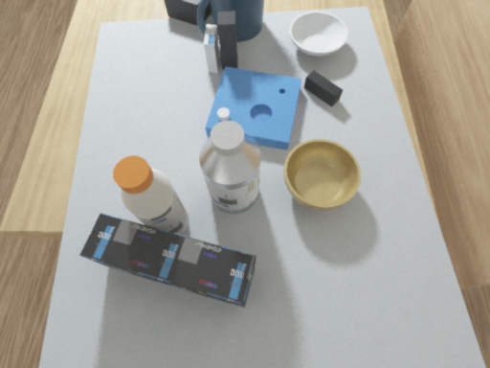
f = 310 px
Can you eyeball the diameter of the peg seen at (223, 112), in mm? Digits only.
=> 16
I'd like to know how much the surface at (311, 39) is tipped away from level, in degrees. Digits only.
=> 1
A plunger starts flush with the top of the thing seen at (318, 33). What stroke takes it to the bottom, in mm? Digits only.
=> 22
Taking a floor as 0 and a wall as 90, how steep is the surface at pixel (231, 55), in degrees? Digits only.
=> 90
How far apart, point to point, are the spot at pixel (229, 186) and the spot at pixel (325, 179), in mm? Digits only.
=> 145
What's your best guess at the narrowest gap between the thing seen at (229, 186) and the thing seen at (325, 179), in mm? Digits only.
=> 29
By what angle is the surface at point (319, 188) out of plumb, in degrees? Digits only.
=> 90
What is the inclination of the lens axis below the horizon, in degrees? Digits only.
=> 66
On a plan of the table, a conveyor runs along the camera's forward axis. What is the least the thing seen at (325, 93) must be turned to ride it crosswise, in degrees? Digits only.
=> 44
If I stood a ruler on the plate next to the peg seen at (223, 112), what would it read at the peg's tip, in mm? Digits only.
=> 8
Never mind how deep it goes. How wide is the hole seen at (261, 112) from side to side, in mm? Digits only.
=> 30
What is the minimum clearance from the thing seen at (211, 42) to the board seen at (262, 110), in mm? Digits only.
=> 14
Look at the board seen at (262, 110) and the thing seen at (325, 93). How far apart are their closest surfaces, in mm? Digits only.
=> 5
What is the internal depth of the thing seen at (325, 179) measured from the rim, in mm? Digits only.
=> 29
